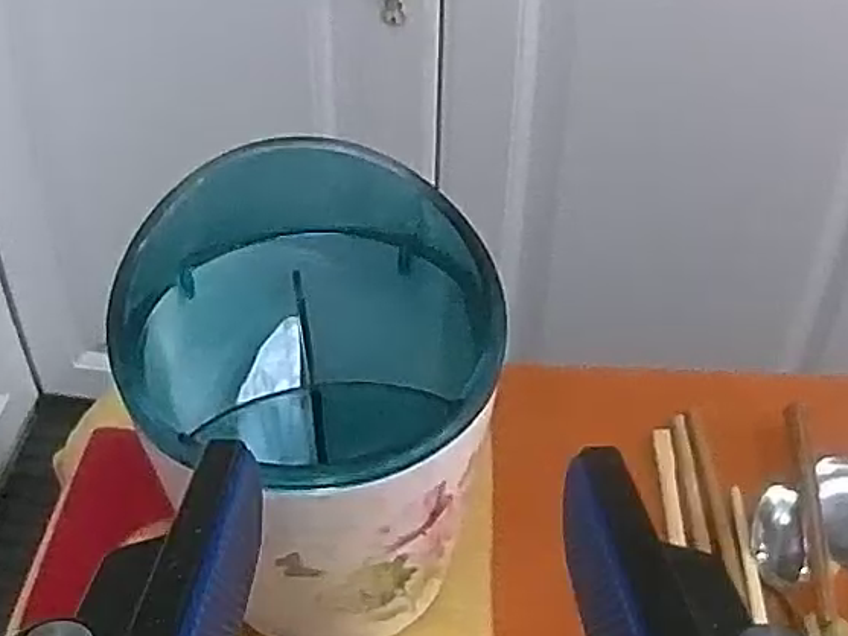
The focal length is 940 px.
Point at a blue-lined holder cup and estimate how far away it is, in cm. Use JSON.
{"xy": [306, 302], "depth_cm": 32.8}
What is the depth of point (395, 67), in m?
0.734
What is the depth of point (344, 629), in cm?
29.9
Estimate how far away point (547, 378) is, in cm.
42.8
